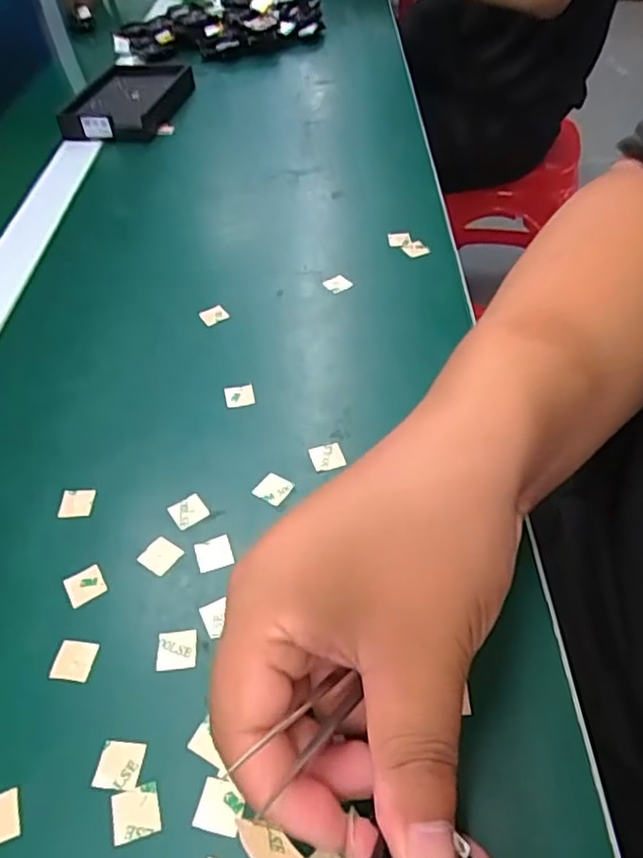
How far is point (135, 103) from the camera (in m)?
0.615
